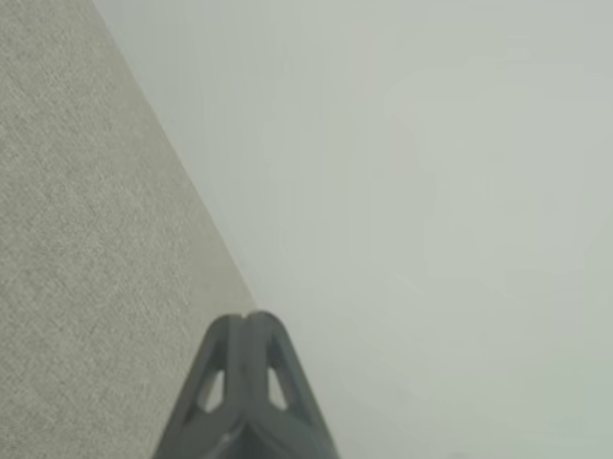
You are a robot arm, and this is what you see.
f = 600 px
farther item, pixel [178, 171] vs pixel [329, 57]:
Pixel [329, 57]
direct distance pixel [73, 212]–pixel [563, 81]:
50.4 cm
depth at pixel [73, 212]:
27.5 cm
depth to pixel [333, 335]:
76.7 cm
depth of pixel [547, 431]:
85.1 cm
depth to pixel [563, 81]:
60.9 cm
